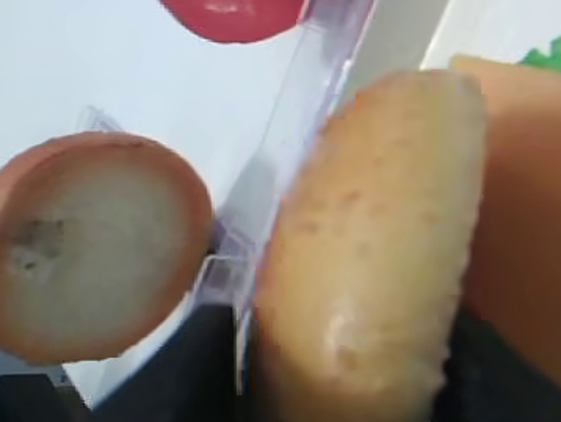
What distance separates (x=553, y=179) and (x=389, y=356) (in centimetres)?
8.0

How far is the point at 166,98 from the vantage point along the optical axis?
375 mm

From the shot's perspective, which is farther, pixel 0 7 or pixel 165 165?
pixel 0 7

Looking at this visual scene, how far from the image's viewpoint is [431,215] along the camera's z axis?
3.74 inches

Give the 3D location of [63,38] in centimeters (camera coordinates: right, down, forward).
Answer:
(-12.8, -10.3, 46.5)

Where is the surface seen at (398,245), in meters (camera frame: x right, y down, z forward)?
(0.015, 0.004, 0.093)

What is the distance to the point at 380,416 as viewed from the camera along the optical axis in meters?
0.09

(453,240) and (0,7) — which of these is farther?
(0,7)

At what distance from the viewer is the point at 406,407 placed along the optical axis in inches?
3.67

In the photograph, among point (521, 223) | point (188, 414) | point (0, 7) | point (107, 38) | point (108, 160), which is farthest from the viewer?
point (0, 7)

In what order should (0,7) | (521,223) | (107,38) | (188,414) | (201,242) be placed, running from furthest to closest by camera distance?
(0,7)
(107,38)
(201,242)
(521,223)
(188,414)

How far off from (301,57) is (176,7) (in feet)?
0.21

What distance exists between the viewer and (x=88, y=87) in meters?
0.43

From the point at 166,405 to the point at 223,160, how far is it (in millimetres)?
253

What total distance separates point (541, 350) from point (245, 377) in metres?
0.07

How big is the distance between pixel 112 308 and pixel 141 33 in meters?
0.16

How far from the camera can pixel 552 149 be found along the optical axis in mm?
155

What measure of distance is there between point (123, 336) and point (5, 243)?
0.213 feet

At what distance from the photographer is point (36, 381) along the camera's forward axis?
46.0cm

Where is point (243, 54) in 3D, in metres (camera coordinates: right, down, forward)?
(-0.016, -0.068, 0.332)

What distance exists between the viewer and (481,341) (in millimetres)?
102

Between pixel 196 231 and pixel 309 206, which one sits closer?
pixel 309 206

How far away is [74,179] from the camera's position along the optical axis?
0.27m
